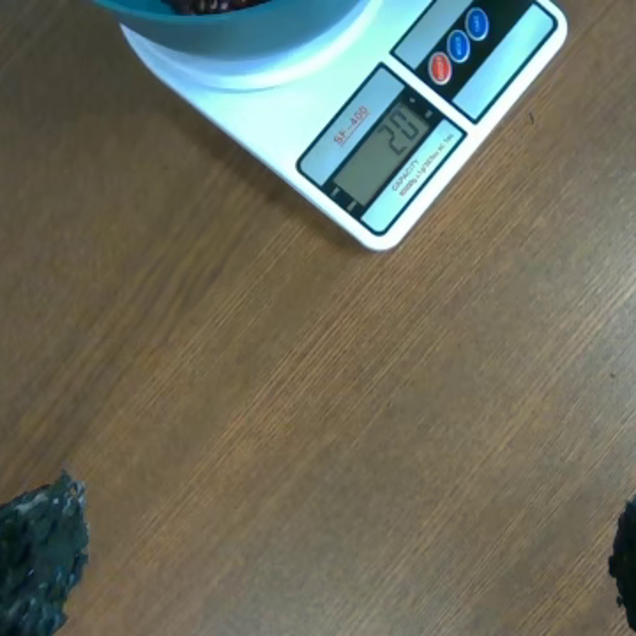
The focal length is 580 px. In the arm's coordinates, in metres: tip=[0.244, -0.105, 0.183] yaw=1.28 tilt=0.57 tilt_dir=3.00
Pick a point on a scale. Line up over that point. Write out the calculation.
Scale: at (364, 112)
Where the gripper would land: (394, 426)
Offset right in the image ~ -0.015 m
Offset up in the image ~ 0.154 m
Image right, in the arm's axes = (cos(yaw), sin(yaw)) = (cos(1.28), sin(1.28)) = (0.287, 0.958)
Image up, in the arm's axes = (-sin(yaw), cos(yaw)) = (-0.958, 0.287)
Move = offset right * image right + offset up * image up = -0.015 * (0.287, 0.958) + 0.154 * (-0.958, 0.287) = (-0.152, 0.030) m
Target = tip + move = (0.244, -0.105) + (-0.152, 0.030) = (0.092, -0.075) m
Length of the move = sqrt((-0.152)**2 + 0.030**2) = 0.155 m
Lined up to begin with (within 0.02 m)? 0.155 >= 0.02, so no
